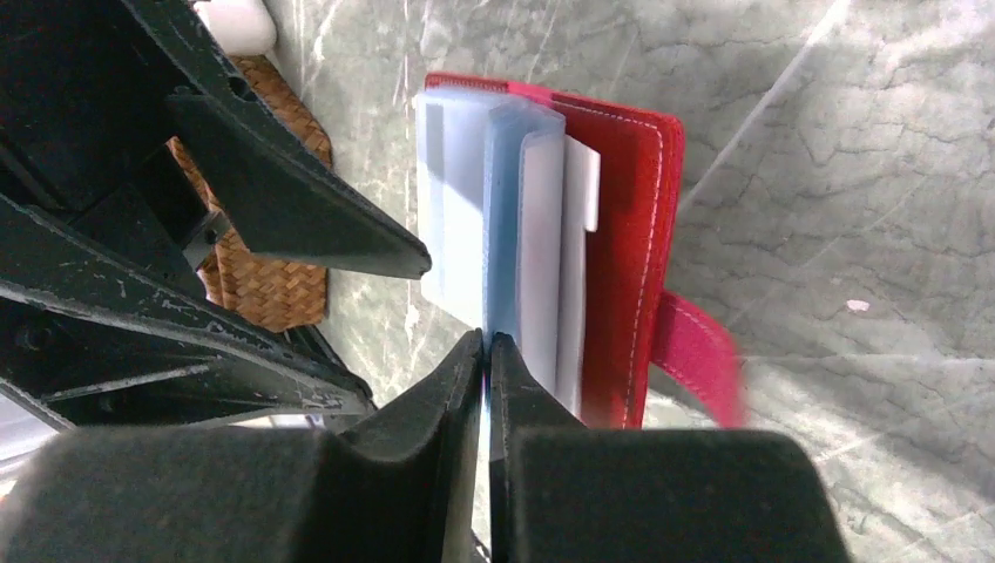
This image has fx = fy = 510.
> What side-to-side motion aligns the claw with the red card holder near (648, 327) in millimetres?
39 millimeters right.
